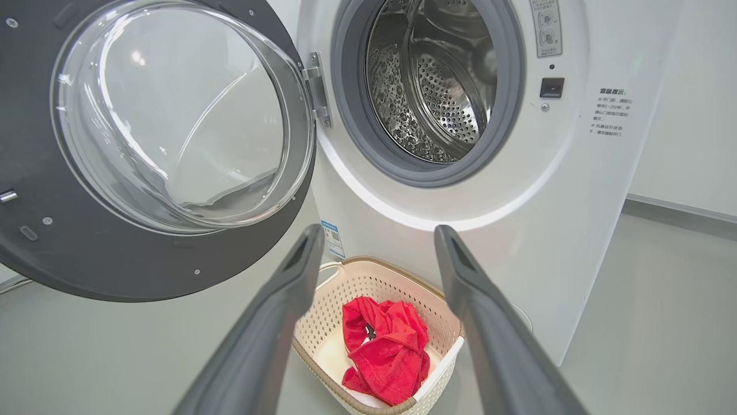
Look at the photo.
Input: which is deeper the surface at x=181, y=139 or the surface at x=675, y=309
Answer in JSON.
Output: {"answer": "surface at x=675, y=309"}
Input: Judging from the image, how far is the surface at x=181, y=139 from the surface at x=227, y=112? Give it in centimeters. Answer in JSON.
Output: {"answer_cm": 6.6}
Input: Please report the distance between the lens and the surface at x=227, y=112. Give it in centimeters. Answer in JSON.
Output: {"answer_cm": 35.2}
Input: The surface at x=63, y=188 closer than the surface at x=345, y=323? Answer in JSON.
Output: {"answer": true}
Input: How far back from the lens is the surface at x=209, y=263? Give it in centimeters. Answer in JSON.
Output: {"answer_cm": 38.9}
